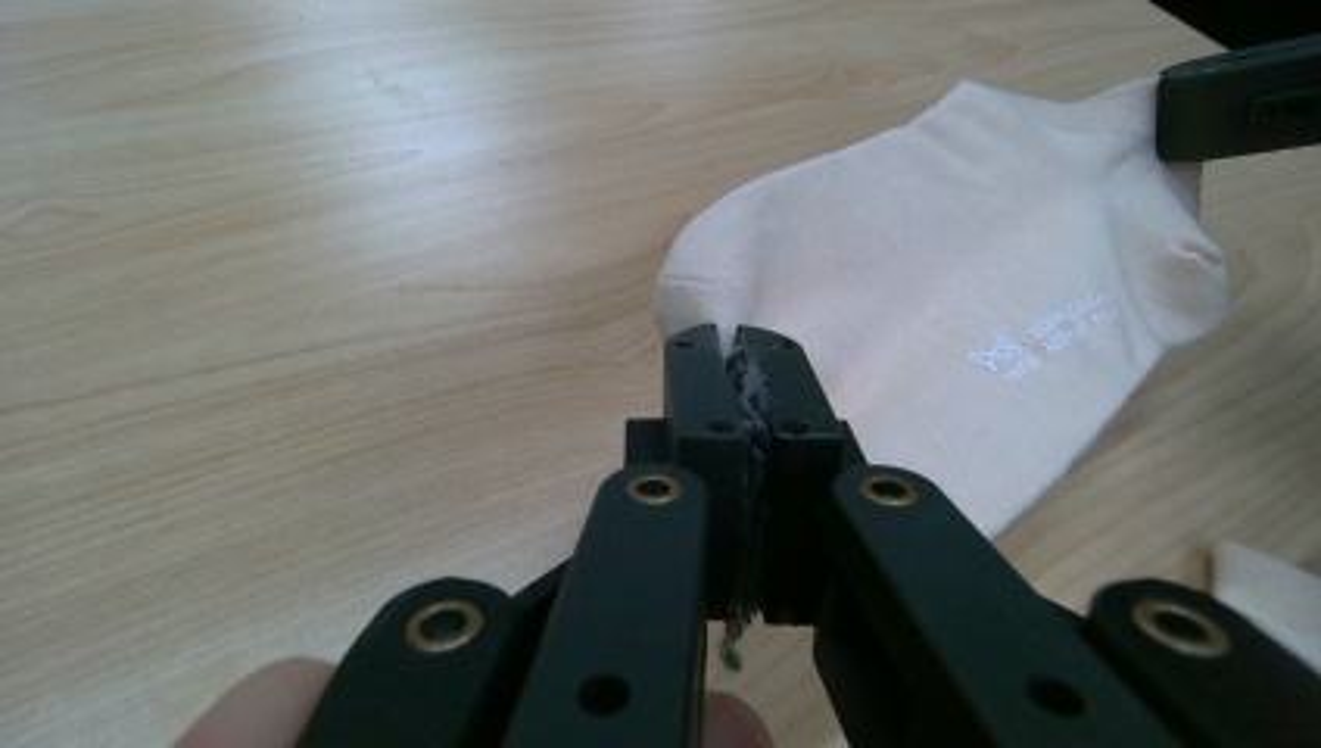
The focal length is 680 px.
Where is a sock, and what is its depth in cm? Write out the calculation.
Location: (979, 257)
Opposite edges: (851, 147), (1111, 416)
Span in pixels = sqrt((1111 - 851)^2 + (416 - 147)^2) = 374 px
True span: about 7.4 cm
Depth = focal length * true span / span in pixels = 680 * 7.4 / 374 = 13.5 cm
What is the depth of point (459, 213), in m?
0.212
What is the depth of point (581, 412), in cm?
17.7
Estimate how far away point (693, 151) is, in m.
0.254
